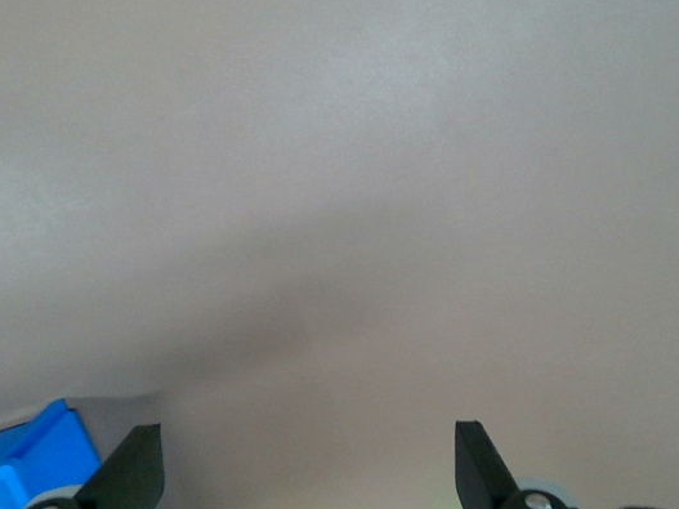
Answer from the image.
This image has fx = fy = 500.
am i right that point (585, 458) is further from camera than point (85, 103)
Yes.
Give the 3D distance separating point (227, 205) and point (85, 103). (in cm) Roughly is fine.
Around 20 cm.
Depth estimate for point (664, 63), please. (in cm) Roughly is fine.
Around 56 cm.
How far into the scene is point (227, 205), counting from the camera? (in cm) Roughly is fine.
Around 60 cm.
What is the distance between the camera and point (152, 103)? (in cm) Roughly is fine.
Around 57 cm.
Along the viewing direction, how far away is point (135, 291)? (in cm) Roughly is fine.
Around 62 cm.
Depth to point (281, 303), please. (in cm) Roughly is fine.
Around 62 cm.
